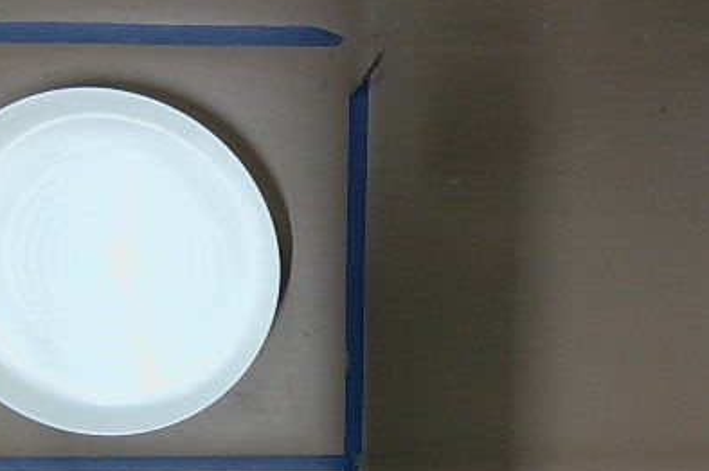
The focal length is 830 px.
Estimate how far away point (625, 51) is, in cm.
42.4
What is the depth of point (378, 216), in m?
0.441
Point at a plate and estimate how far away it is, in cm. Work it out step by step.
Location: (101, 259)
Opposite edges: (98, 88), (98, 434)
Size in pixels = 434 - 88 = 346 px
Actual size ≈ 18.7 cm
Distance from the camera = focal length × actual size / size in pixels = 830 × 18.7 / 346 = 44.9 cm
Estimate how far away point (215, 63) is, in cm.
42.1
